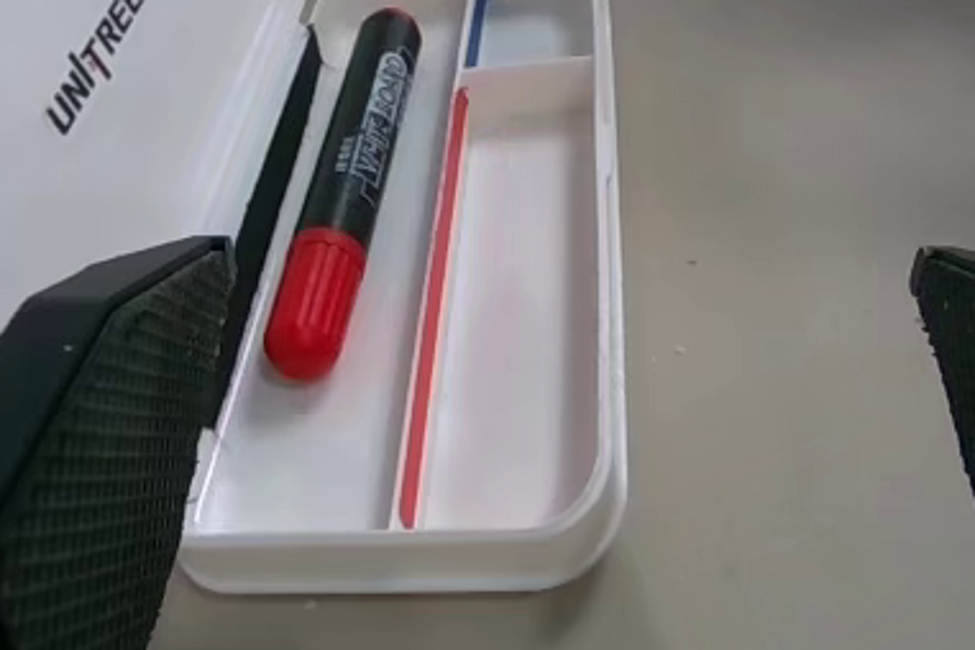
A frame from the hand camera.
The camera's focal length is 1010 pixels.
From this photo, how wide is the red marker at (339,195)? Roughly is fine.

Looks like 15 mm.

The red marker at (339,195) is how far from the camera? Roughly is fine.

Estimated at 212 mm.

